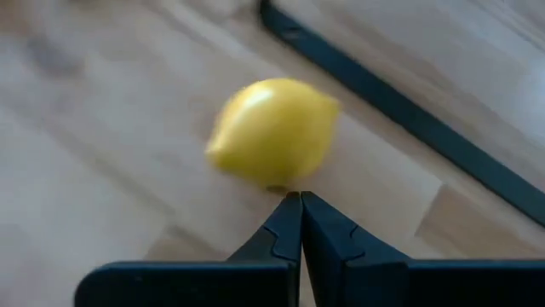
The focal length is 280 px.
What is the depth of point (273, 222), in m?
0.076
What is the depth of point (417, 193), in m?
0.139
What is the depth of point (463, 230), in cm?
13.7
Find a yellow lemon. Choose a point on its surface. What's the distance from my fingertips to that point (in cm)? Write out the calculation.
Where the fingertips would meet: pixel (304, 200), depth ≈ 10.9 cm
Yellow lemon: pixel (269, 143), depth ≈ 10.1 cm
Ahead = object depth - fingertip depth = 10.1 - 10.9 = -0.8 cm
Right of the fingertips ≈ -1.4 cm
Down from the fingertips ≈ -2.2 cm
Distance = sqrt(ahead^2 + right^2 + down^2) = sqrt((-0.8)^2 + (-1.4)^2 + (-2.2)^2) = 2.7 cm
